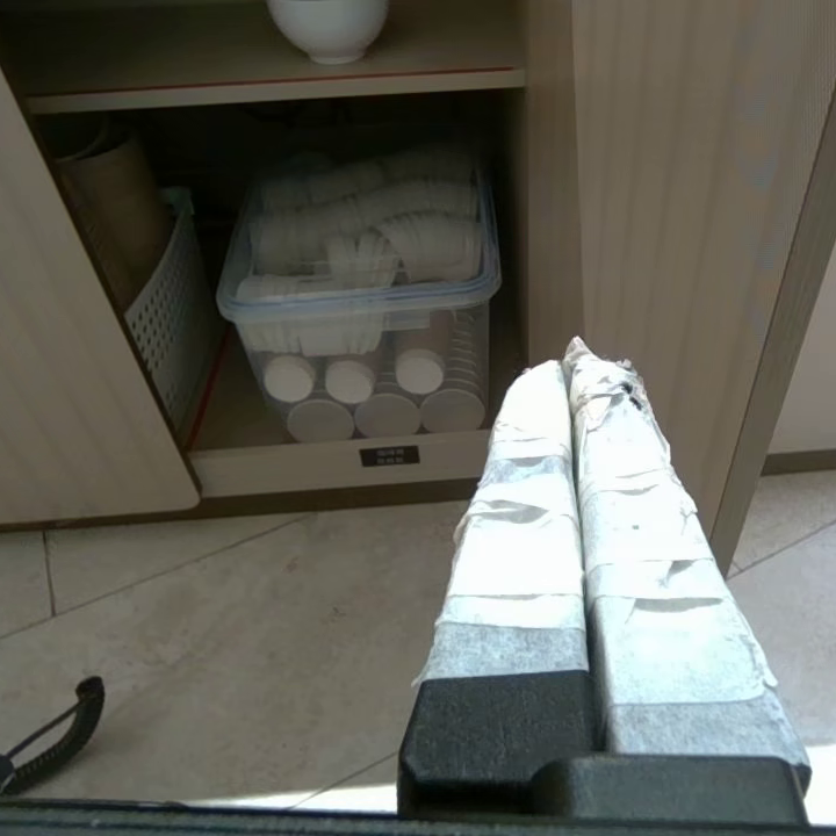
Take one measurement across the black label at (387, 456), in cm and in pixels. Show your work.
Physical span ≈ 6.8 cm
Opposite edges: (361, 458), (418, 454)
Apparent span = √((418 − 361)² + (458 − 454)²) = 57 px
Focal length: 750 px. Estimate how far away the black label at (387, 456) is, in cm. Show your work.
Distance from the camera = focal length × physical span ÷ apparent span = 750 × 6.8 ÷ 57 = 89.5 cm
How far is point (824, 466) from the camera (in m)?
0.982
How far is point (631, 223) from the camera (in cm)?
39.8
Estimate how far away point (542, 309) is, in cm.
70.8
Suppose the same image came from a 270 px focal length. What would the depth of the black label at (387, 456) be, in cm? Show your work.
Distance from the camera = focal length × physical span ÷ apparent span = 270 × 6.8 ÷ 57 = 32.2 cm
